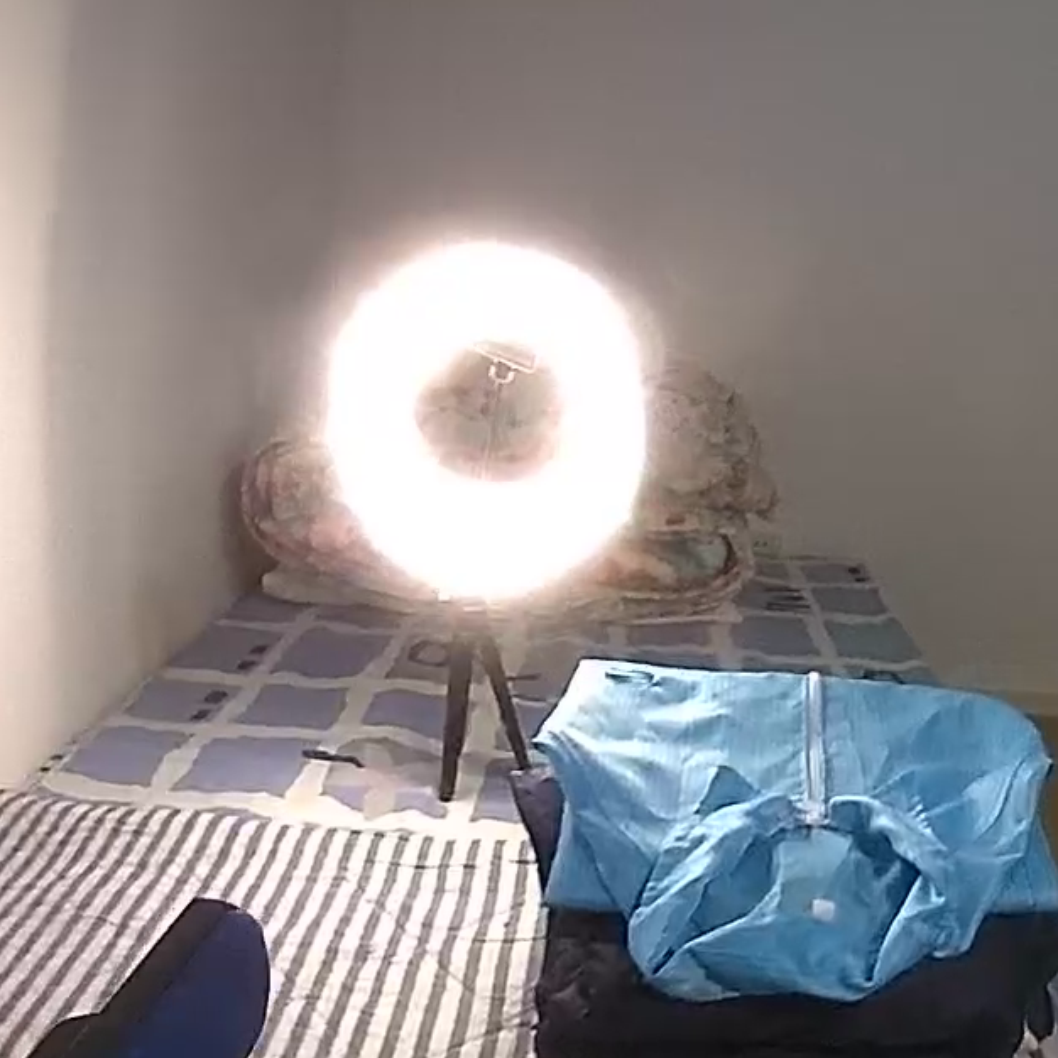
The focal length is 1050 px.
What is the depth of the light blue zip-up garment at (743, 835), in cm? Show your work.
Real span ≈ 28.9 cm
Opposite edges: (565, 825), (1050, 853)
Span in the image = √((1050 - 565)² + (853 - 825)²) = 486 px
Depth = focal length × real span / span in the image = 1050 × 28.9 / 486 = 62.4 cm
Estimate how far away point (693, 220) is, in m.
1.83
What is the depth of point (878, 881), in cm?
56.3
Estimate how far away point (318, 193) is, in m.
1.62
